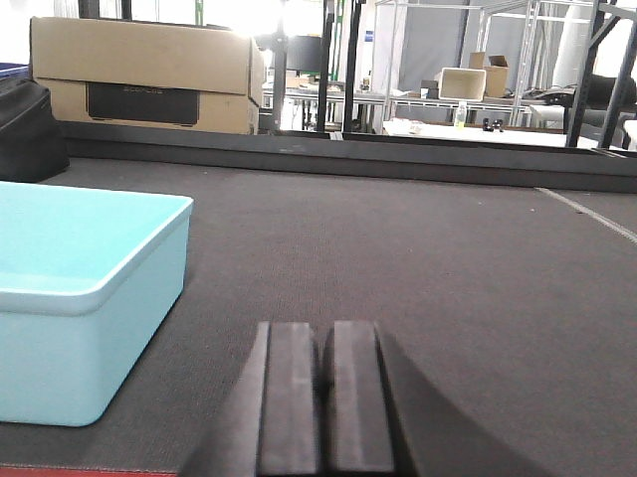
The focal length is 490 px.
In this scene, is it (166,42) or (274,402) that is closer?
(274,402)

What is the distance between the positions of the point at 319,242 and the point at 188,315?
10.08 inches

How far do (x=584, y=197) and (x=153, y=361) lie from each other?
0.99 meters

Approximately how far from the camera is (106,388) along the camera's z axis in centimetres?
34.5

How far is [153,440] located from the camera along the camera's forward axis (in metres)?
0.33

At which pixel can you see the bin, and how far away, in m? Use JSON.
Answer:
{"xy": [80, 297], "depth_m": 0.298}

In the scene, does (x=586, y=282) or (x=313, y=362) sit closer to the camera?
(x=313, y=362)

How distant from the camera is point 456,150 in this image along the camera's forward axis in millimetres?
1144

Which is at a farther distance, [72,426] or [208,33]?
[208,33]

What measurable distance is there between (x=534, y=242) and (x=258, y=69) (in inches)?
29.88

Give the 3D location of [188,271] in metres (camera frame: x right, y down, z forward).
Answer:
(-0.152, 0.057, 0.575)

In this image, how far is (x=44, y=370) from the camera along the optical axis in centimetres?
31.8

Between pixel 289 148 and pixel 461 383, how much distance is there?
2.542ft

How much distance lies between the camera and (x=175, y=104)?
3.499 ft

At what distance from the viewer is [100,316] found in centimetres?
31.4

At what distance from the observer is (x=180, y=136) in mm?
1066

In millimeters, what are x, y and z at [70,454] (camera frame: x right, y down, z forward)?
(-156, 146, 313)

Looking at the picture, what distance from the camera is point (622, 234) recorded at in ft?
2.73
